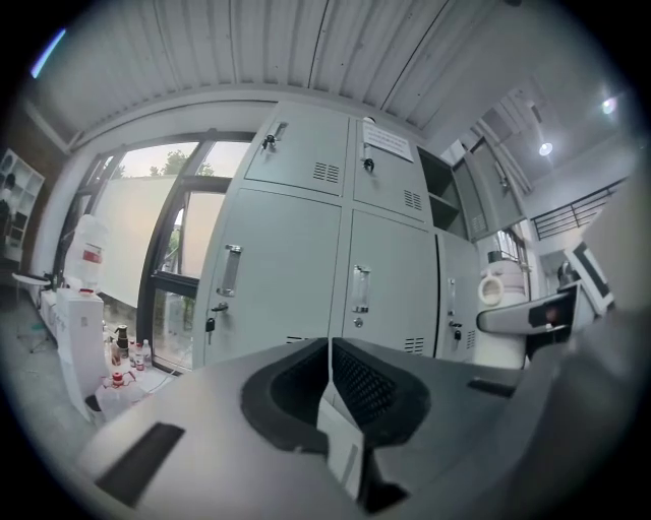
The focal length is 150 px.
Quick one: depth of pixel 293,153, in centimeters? 38.0 cm
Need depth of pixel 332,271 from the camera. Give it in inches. 13.3 in
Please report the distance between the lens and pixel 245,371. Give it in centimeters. 5.7 cm
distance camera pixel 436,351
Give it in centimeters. 34.8 cm
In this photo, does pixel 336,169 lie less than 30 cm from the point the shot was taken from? No
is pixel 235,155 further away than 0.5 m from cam Yes
